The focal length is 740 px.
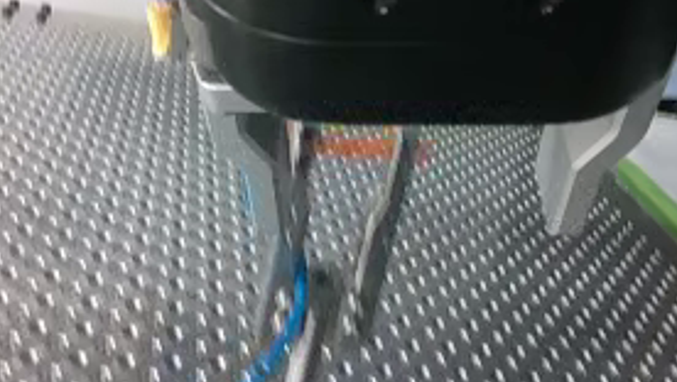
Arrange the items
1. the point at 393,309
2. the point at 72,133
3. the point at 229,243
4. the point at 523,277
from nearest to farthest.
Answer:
the point at 393,309
the point at 229,243
the point at 523,277
the point at 72,133

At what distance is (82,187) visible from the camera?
0.462 m

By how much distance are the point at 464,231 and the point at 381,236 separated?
330 millimetres

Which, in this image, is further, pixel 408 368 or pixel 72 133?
pixel 72 133

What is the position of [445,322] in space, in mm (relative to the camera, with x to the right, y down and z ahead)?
(59, 72, 409)

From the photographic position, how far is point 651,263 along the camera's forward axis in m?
0.527

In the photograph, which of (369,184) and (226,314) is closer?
(226,314)

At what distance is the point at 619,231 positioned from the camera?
56.1 centimetres

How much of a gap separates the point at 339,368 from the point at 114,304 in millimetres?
114

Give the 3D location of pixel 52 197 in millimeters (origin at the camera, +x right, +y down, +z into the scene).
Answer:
(-168, 4, 446)

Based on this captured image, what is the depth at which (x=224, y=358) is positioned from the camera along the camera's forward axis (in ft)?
1.146

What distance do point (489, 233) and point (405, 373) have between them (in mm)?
178

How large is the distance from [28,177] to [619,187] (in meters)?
0.471

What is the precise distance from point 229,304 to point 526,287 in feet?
0.615

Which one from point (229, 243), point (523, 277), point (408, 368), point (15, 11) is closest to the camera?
point (408, 368)

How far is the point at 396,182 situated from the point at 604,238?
40.7 centimetres

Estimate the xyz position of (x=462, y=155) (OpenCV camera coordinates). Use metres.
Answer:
(0.107, -0.031, 0.637)

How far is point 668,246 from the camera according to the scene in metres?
0.558

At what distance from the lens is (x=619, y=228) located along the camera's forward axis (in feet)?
1.861

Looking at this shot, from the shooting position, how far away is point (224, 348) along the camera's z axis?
0.355 m

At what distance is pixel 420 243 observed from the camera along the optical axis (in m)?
0.483

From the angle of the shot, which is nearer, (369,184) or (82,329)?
(82,329)

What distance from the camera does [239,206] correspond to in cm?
47.7
